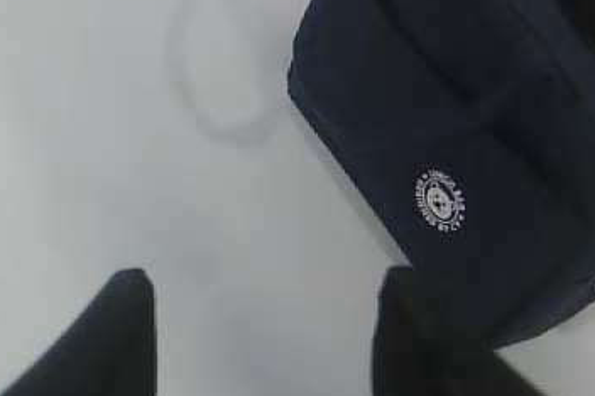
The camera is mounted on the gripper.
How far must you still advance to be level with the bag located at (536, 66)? 0.234 metres more.
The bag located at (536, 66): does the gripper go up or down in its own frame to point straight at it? Go down.
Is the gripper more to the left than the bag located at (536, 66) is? Yes
